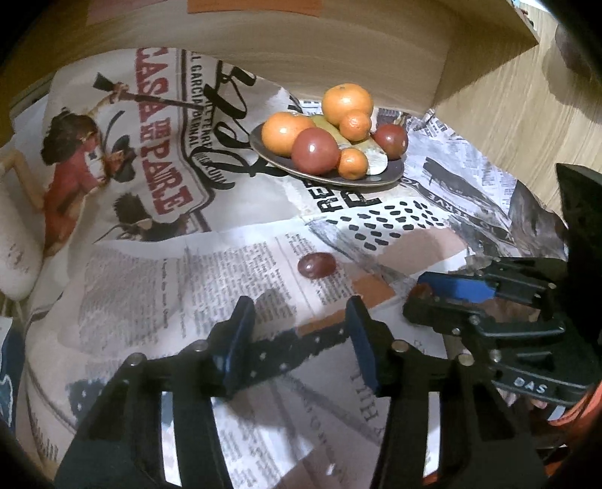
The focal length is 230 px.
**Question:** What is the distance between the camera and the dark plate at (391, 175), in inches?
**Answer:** 9.6 in.

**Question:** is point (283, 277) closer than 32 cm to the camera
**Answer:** yes

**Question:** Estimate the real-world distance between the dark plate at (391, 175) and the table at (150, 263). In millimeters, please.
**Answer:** Approximately 253 mm.

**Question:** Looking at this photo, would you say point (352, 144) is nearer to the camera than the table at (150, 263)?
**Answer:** no

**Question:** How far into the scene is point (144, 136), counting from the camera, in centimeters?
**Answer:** 19.7 cm.

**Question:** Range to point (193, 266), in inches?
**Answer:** Roughly 5.9 in.

